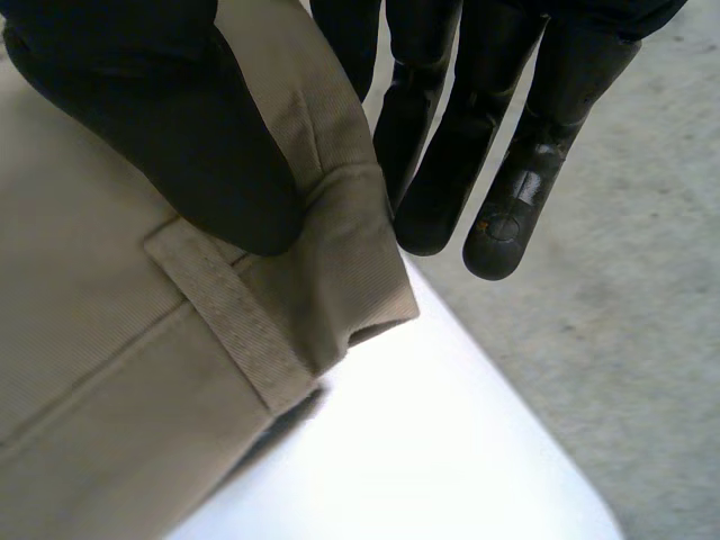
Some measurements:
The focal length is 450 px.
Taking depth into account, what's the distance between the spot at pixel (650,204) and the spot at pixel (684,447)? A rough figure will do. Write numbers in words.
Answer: Thirty centimetres.
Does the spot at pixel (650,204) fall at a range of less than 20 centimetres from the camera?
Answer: Nope.
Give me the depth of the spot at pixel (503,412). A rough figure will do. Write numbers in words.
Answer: Fifty-four centimetres.
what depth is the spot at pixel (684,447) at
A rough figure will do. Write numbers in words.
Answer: Fifty-three centimetres.
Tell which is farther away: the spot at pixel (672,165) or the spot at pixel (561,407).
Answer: The spot at pixel (561,407).
